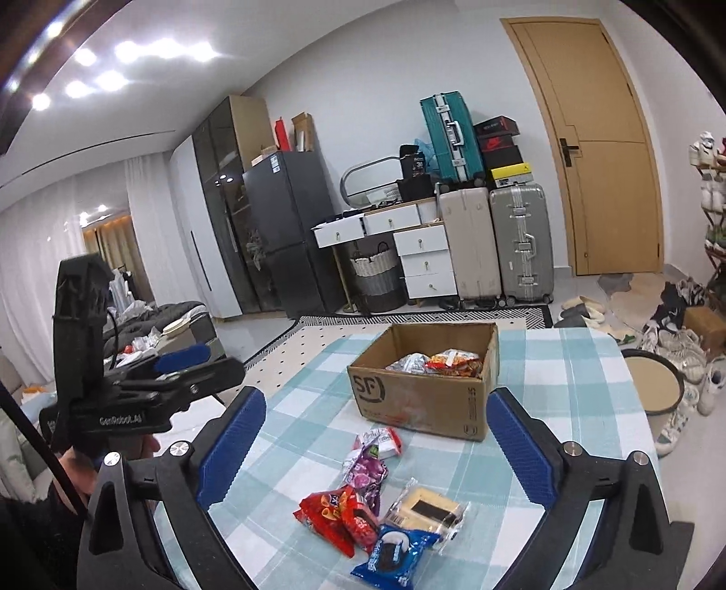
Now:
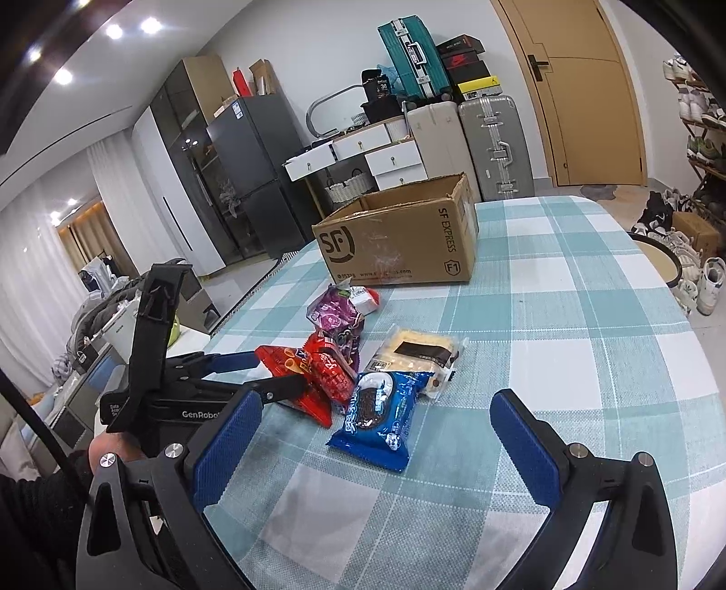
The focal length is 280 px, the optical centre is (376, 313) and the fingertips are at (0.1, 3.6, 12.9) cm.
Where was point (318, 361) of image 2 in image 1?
[351, 517]
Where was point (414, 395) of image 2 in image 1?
[423, 549]
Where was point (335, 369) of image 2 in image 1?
[365, 527]
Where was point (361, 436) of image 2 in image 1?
[380, 574]
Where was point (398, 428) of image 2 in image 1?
[408, 573]
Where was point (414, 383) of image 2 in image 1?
[425, 543]
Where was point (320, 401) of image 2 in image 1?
[345, 537]
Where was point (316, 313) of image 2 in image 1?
[350, 474]
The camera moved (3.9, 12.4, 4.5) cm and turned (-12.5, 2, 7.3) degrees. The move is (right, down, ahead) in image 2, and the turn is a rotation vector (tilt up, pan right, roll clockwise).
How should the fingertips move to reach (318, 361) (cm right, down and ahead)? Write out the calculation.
Same point in image 1: (351, 517)
Lens distortion: too large to triangulate
Estimated depth ≈ 23.9 cm
Right of the camera = (x − centre x) × depth / focal length = (318 − 376) × 23.9 / 280 = -5.0 cm
Down from the camera = (y − centre y) × depth / focal length = (361 − 313) × 23.9 / 280 = 4.1 cm
Offset = (right, down, depth) − fingertips = (-5.0, 4.1, 23.9) − (0.1, 3.6, 12.9) = (-5.1, 0.5, 11.0) cm
If I closed now, would that point be between the fingertips? no
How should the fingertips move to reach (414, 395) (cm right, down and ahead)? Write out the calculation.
Same point in image 1: (423, 549)
Lens distortion: too large to triangulate
Estimated depth ≈ 21.7 cm
Right of the camera ≈ 3.1 cm
Down from the camera ≈ 6.6 cm
Offset = (right, down, depth) − fingertips = (3.1, 6.6, 21.7) − (0.1, 3.6, 12.9) = (3.0, 3.0, 8.8) cm
If I closed now, would that point be between the fingertips? no
